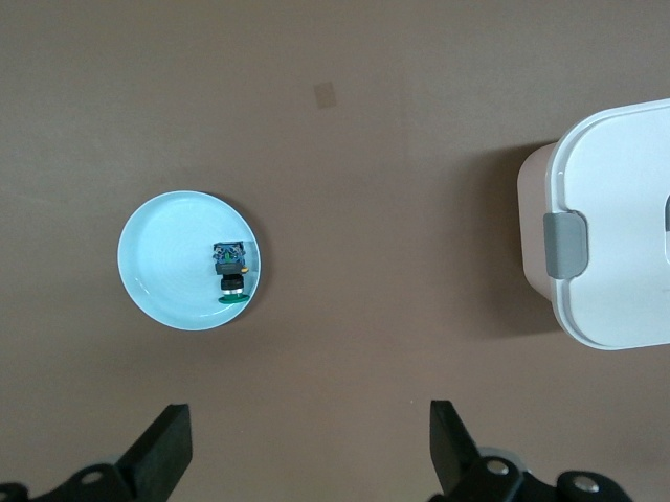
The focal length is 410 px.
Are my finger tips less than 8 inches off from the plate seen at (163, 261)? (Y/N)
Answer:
N
